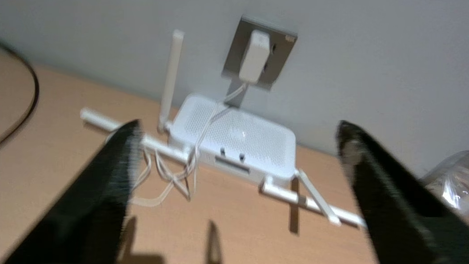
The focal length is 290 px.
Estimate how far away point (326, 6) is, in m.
0.414
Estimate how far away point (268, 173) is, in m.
0.443
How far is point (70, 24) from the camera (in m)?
0.504
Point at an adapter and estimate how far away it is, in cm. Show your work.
Location: (254, 56)
Endpoints: (247, 83), (264, 32)
Size in pixels = √((264 - 247)² + (83 - 32)²) = 54 px
True size ≈ 8.0 cm
Depth = focal length × true size / size in pixels = 290 × 8.0 / 54 = 43.0 cm
